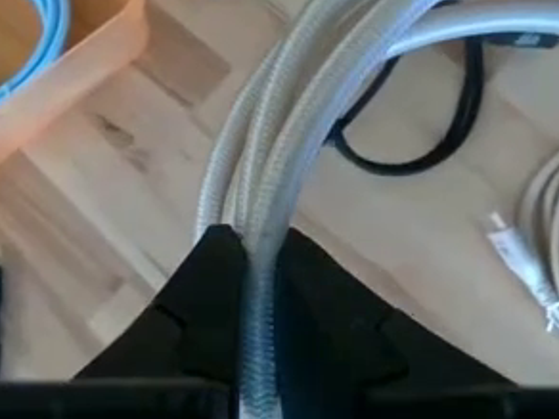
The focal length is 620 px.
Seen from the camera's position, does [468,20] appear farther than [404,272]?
No

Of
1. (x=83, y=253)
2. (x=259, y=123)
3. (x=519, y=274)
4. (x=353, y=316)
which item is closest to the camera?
(x=353, y=316)

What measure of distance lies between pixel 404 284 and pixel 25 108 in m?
0.242

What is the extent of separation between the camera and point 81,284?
14.69 inches

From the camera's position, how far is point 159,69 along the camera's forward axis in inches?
15.41

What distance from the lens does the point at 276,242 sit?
98 mm

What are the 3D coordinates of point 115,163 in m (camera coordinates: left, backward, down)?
(0.104, -0.384, -0.029)

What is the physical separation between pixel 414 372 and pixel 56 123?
0.371 metres

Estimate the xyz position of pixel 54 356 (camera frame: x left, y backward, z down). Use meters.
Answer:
(0.136, -0.368, 0.089)

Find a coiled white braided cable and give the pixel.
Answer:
[425,2]

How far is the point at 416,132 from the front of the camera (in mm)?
376

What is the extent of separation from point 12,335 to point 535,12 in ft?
1.137

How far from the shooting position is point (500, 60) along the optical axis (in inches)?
14.95

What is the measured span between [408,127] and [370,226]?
6.4 centimetres

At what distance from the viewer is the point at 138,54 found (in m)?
0.391

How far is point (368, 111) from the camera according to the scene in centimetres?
37.9

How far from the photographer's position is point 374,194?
1.220ft

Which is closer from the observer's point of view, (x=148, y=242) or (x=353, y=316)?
(x=353, y=316)
